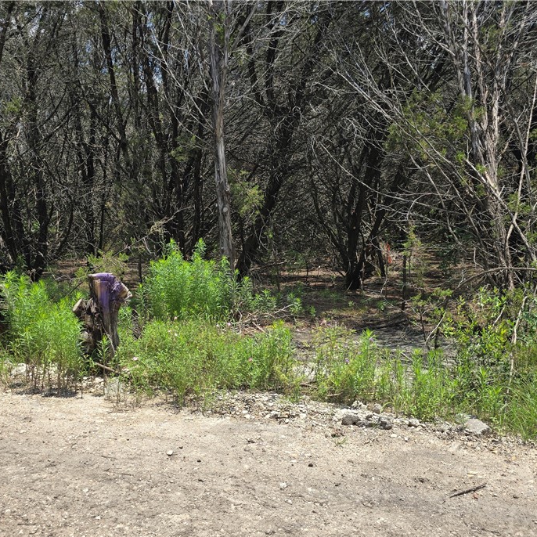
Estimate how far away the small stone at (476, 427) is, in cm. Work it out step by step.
Edges: (463, 423), (490, 431)
True size ~ 21.8 cm
Size in pixels = sqrt((490 - 463)**2 + (431 - 423)**2) = 28 px
Focal length ~ 520 px
Depth = focal length * true size / size in pixels = 520 * 21.8 / 28 = 404.9 cm
